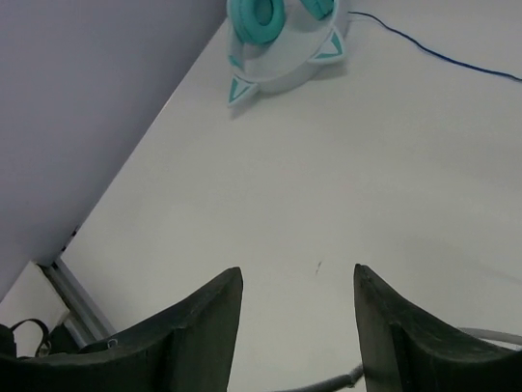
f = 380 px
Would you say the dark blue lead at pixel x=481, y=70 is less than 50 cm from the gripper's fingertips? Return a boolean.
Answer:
True
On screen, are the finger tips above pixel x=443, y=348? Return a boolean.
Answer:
True
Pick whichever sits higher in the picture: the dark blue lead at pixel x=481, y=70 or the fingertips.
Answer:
The dark blue lead at pixel x=481, y=70
